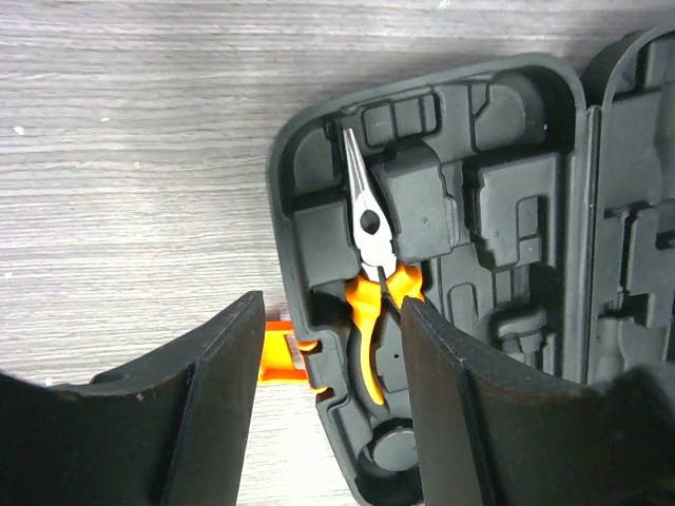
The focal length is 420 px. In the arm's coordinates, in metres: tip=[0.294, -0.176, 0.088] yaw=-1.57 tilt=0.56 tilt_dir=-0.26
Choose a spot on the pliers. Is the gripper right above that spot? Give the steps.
Pliers: pixel (383, 276)
Where the gripper would land: (316, 256)
Offset right in the picture ≈ 0.033 m
Offset up in the picture ≈ -0.013 m
Picture right, in the arm's axes = (cos(yaw), sin(yaw)) = (cos(-1.57), sin(-1.57)) = (0.001, -1.000)
Picture up, in the arm's axes = (-sin(yaw), cos(yaw)) = (1.000, 0.001)
Move = offset right · picture right + offset up · picture up = 0.033 · (0.001, -1.000) + (-0.013) · (1.000, 0.001) = (-0.013, -0.033) m
New position = tip + move = (0.294, -0.176) + (-0.013, -0.033) = (0.281, -0.209) m
Distance to move = √((-0.013)² + (-0.033)²) = 0.035 m
Lined up (within 0.02 m)? 0.035 ≥ 0.02, so no
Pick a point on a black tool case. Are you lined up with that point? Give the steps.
Black tool case: pixel (523, 174)
Where the gripper would land: (316, 256)
Offset right in the picture ≈ 0.096 m
Offset up in the picture ≈ 0.038 m
Picture right, in the arm's axes = (cos(yaw), sin(yaw)) = (cos(-1.57), sin(-1.57)) = (0.001, -1.000)
Picture up, in the arm's axes = (-sin(yaw), cos(yaw)) = (1.000, 0.001)
Move = offset right · picture right + offset up · picture up = 0.096 · (0.001, -1.000) + 0.038 · (1.000, 0.001) = (0.038, -0.096) m
New position = tip + move = (0.294, -0.176) + (0.038, -0.096) = (0.332, -0.272) m
Distance to move = √(0.038² + (-0.096)²) = 0.103 m
Lined up (within 0.02 m)? 0.103 ≥ 0.02, so no
